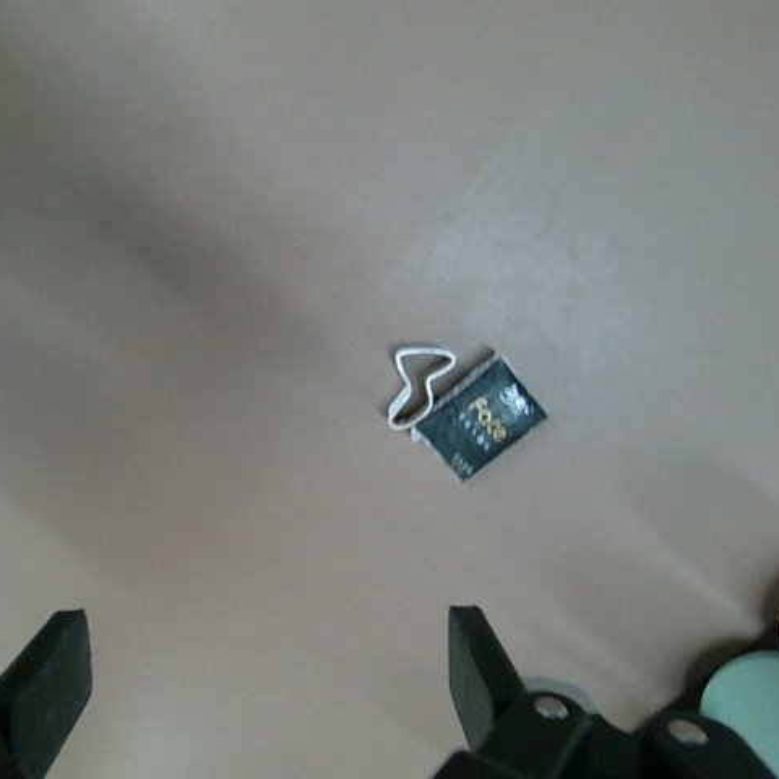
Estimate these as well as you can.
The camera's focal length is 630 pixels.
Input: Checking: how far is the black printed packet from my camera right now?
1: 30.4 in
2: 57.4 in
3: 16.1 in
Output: 3
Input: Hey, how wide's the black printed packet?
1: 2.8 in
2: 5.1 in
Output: 1
